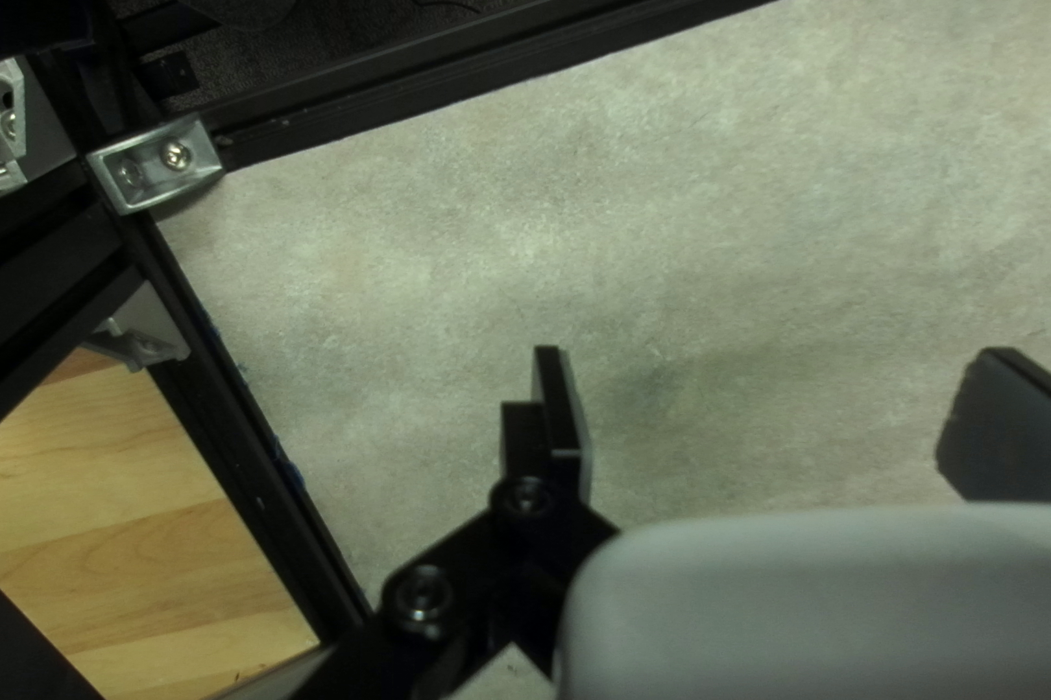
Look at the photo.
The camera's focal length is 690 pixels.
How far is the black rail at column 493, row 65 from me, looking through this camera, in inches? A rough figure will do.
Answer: Close to 8 inches.
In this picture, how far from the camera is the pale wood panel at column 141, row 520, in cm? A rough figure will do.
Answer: Roughly 30 centimetres from the viewpoint.
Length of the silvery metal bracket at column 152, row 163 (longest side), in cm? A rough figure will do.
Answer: It measures roughly 3 centimetres.
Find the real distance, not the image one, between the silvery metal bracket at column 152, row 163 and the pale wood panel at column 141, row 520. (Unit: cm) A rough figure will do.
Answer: They're about 16 centimetres apart.
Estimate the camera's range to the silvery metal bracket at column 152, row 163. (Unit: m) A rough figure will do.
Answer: Roughly 0.21 metres from the viewpoint.
